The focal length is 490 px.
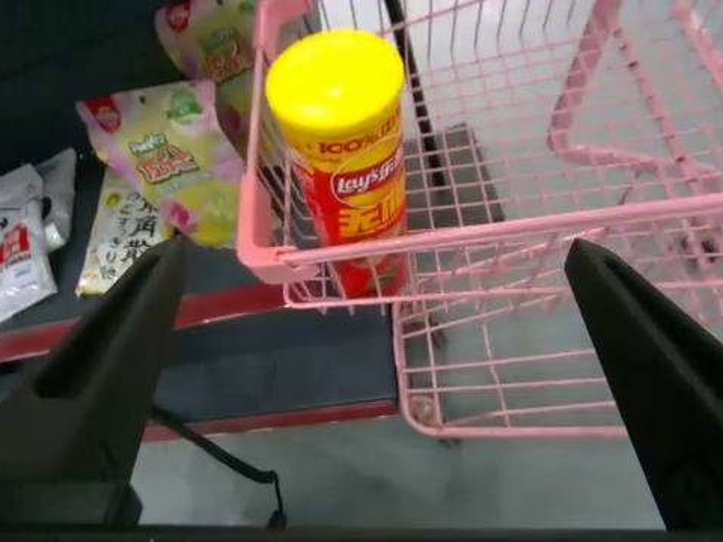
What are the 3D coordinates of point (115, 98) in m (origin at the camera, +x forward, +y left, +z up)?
(0.492, 0.251, 0.176)

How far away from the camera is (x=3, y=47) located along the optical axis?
0.606m

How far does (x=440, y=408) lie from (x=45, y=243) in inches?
27.50

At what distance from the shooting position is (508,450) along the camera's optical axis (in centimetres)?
89.9

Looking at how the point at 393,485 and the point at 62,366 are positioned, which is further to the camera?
the point at 393,485

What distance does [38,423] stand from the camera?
0.222ft

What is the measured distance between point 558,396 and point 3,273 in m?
0.910

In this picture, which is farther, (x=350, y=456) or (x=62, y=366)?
(x=350, y=456)

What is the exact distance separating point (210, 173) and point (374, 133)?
1.050 feet

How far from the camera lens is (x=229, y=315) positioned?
23.90 inches

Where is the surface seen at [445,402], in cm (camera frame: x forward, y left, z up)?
(92.0, -15.2, -24.3)

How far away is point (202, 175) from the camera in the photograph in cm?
51.7

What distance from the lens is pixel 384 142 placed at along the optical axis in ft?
0.838

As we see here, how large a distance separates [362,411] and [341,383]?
64mm

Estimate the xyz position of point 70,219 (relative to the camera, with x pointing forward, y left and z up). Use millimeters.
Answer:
(719, 436, 78)

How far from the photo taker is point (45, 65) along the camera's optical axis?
2.075ft

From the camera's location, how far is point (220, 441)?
3.407ft

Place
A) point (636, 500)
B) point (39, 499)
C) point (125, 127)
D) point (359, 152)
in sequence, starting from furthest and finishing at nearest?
1. point (636, 500)
2. point (125, 127)
3. point (359, 152)
4. point (39, 499)

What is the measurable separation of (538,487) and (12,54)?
1028 mm

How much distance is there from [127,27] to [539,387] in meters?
0.860

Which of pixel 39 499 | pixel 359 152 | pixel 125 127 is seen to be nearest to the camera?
pixel 39 499

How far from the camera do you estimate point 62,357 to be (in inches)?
3.13

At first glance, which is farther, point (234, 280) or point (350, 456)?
point (350, 456)
